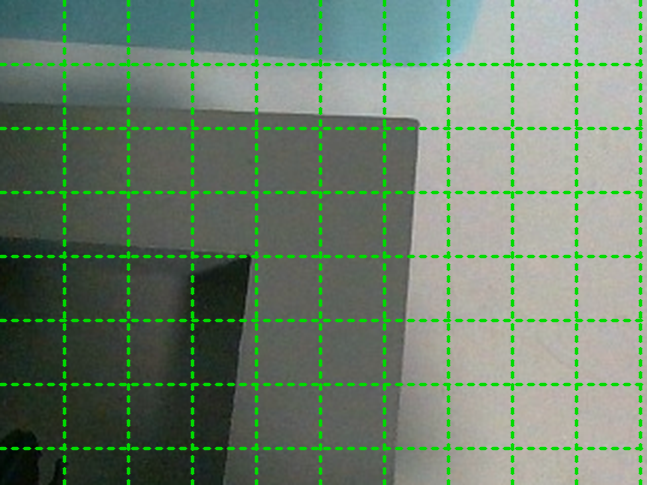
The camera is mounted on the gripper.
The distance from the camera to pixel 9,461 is 88 millimeters.
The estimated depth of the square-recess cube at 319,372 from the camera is 100 millimeters.
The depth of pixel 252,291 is 104 millimeters.
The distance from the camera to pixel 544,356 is 180 millimeters.
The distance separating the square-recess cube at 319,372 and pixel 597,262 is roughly 106 millimeters.
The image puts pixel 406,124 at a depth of 111 millimeters.
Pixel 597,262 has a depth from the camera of 186 millimeters.
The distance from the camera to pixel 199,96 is 204 millimeters.
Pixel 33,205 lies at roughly 109 millimeters from the camera.
